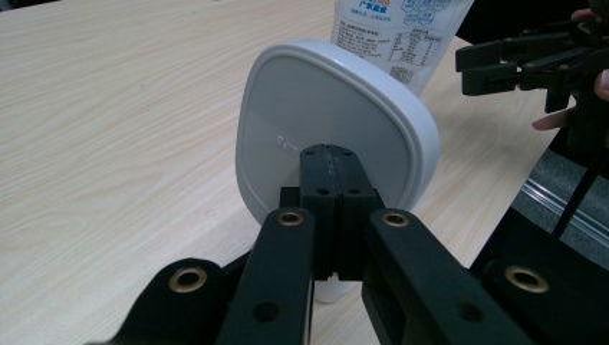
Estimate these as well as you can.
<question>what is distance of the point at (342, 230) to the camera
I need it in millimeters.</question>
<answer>It's roughly 85 millimeters from the lens.</answer>
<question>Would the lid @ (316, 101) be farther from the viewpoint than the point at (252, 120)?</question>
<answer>no</answer>
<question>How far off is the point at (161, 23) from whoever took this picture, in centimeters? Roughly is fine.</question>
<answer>Roughly 43 centimeters from the viewpoint.</answer>
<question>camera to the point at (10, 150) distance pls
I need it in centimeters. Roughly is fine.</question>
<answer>Approximately 27 centimeters.</answer>
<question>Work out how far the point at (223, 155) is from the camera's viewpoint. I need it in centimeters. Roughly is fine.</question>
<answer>30 centimeters from the camera.</answer>
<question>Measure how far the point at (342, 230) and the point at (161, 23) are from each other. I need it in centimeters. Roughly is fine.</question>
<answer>It comes to 46 centimeters.</answer>
